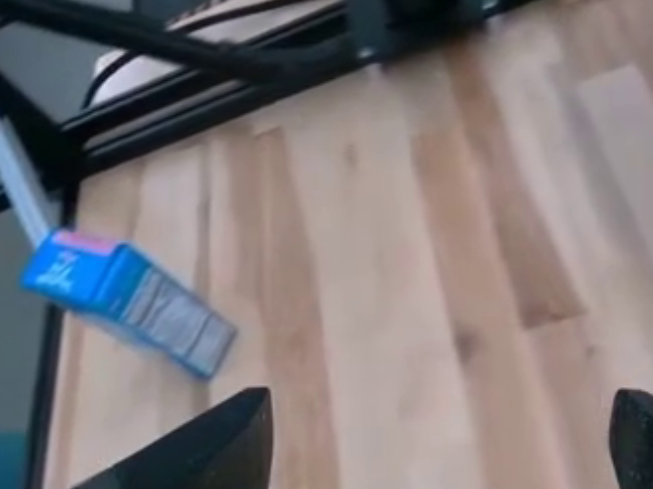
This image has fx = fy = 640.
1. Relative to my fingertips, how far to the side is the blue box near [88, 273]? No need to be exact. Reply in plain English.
Lining my fingers up with the blue box near [88, 273] takes a sideways move of 18cm to the left.
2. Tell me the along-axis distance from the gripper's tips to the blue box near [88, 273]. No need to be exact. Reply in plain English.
In the pointing direction, the distance still to close between the jaws and the blue box near [88, 273] is 26cm.
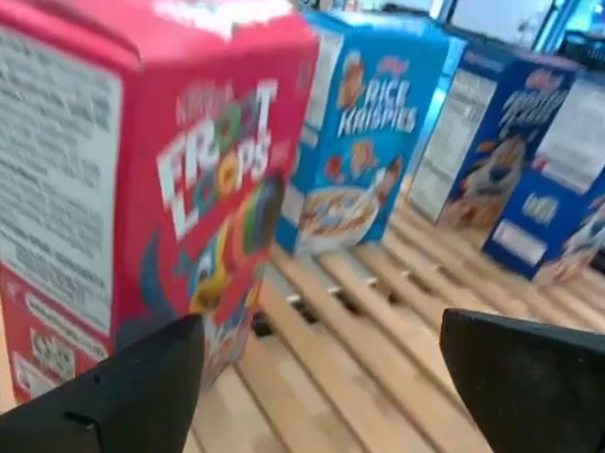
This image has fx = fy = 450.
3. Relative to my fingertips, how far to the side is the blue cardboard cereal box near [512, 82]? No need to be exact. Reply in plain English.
Lining my fingers up with the blue cardboard cereal box near [512, 82] takes a sideways move of 13cm to the right.
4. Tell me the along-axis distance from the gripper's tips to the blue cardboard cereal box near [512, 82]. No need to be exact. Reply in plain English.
In the pointing direction, the distance still to close between the jaws and the blue cardboard cereal box near [512, 82] is 20cm.
